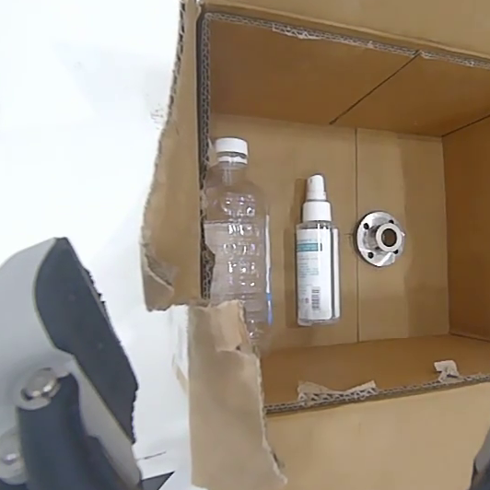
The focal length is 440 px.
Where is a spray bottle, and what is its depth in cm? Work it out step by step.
Pixel: (319, 256)
Opposite edges: (316, 173), (318, 324)
Span in pixels = sqrt((318 - 316)**2 + (324 - 173)**2) = 151 px
True span ~ 14.1 cm
Depth = focal length * true span / span in pixels = 440 * 14.1 / 151 = 41.1 cm
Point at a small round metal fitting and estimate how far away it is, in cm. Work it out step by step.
Pixel: (382, 237)
Opposite edges: (380, 211), (380, 267)
Span in pixels = 267 - 211 = 56 px
True span ~ 5.8 cm
Depth = focal length * true span / span in pixels = 440 * 5.8 / 56 = 45.6 cm
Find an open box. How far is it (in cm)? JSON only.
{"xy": [377, 446], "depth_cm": 26.5}
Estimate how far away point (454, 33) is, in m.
0.301
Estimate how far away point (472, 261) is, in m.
0.462
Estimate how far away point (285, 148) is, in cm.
43.2
